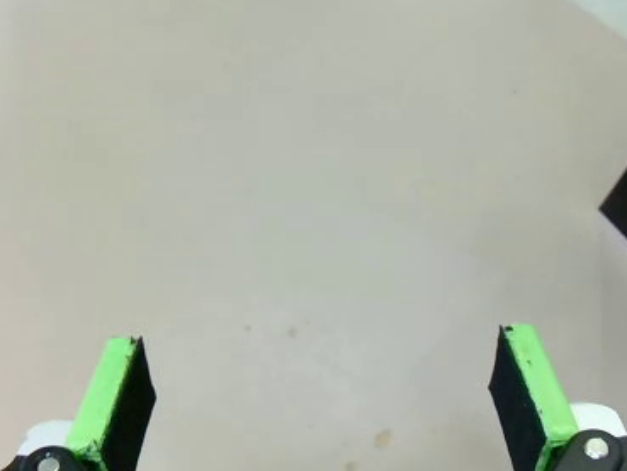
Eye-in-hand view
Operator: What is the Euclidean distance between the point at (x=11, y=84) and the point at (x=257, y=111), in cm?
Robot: 21.1
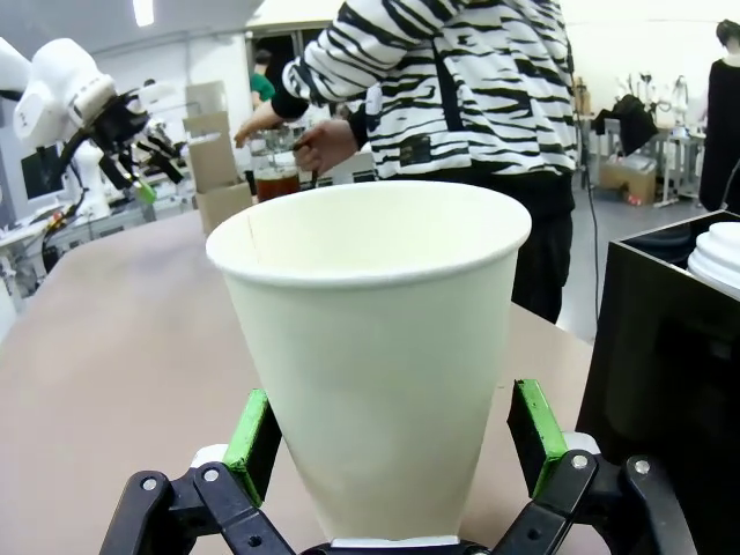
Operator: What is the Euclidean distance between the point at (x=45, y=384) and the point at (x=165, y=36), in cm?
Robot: 647.6
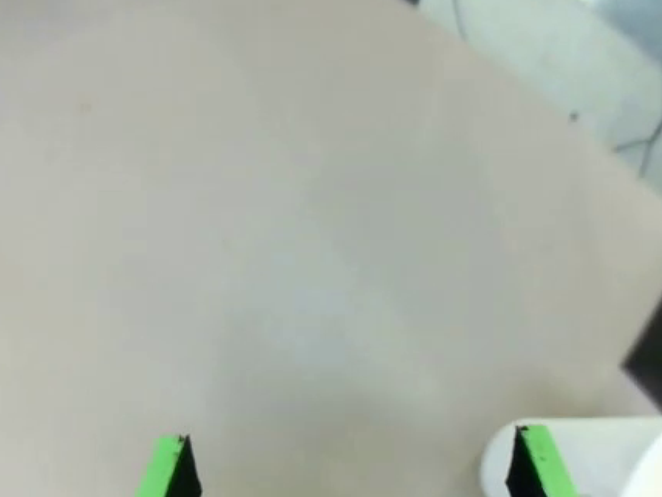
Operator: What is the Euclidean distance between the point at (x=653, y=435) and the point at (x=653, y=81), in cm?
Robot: 156.2
